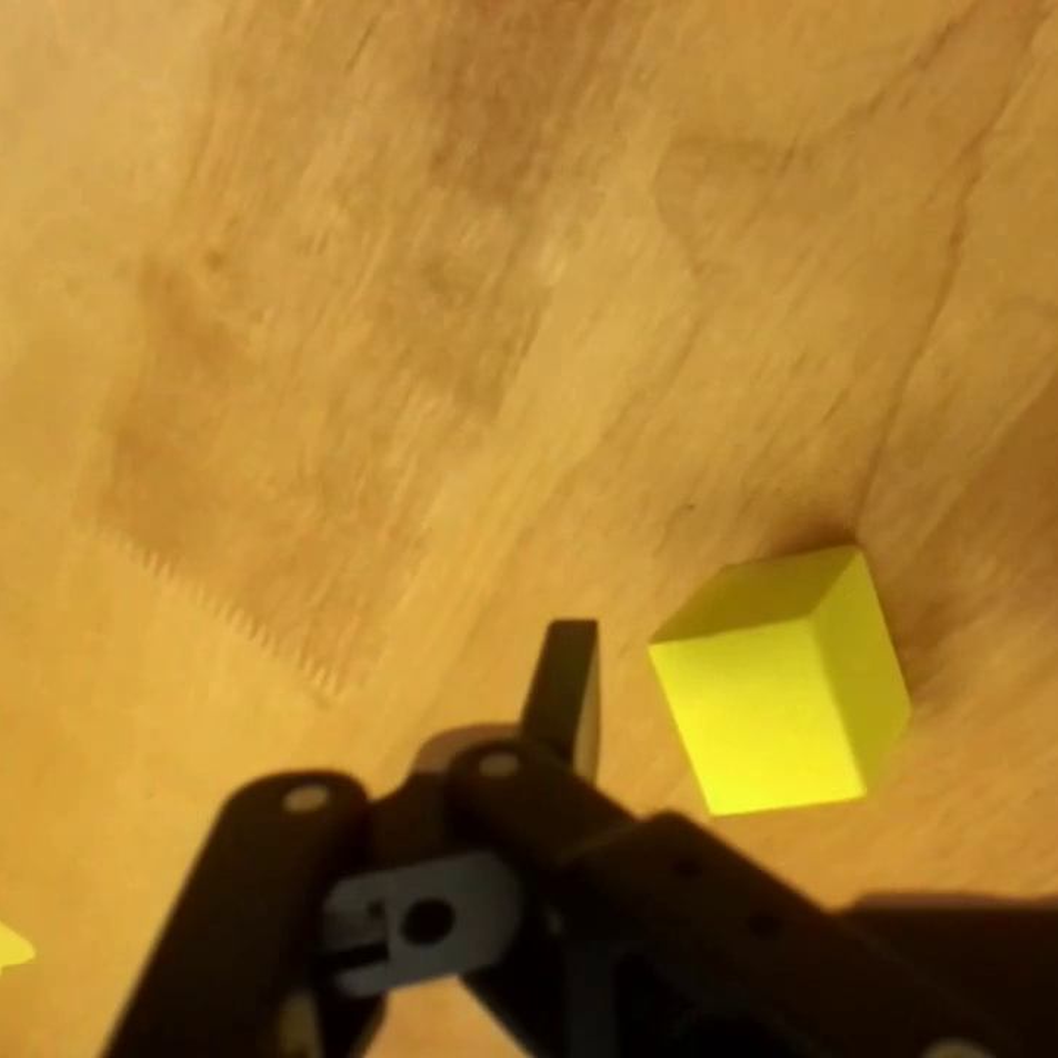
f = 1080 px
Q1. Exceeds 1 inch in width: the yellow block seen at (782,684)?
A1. Yes

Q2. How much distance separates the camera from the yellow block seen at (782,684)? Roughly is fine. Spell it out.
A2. Seven inches

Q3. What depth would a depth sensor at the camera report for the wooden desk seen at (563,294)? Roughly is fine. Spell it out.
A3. Seven inches

